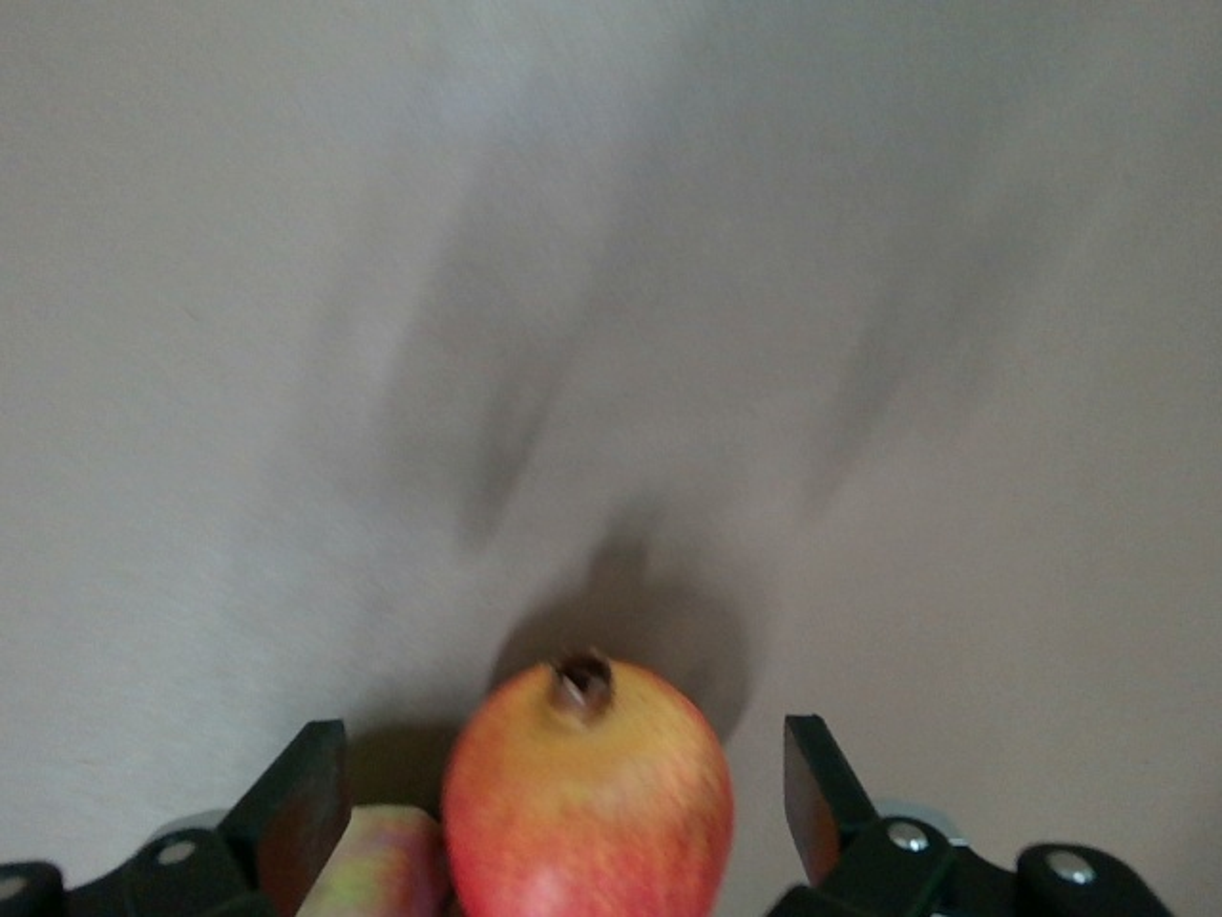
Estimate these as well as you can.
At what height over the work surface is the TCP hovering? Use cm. 5.3
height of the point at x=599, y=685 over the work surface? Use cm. 3.8
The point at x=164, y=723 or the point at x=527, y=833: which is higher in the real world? point at x=527, y=833
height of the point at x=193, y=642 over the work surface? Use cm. 0.0
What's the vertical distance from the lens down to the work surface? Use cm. 19.6
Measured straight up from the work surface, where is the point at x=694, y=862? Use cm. 6.4
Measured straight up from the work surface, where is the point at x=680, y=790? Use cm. 5.7
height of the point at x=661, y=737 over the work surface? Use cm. 4.9
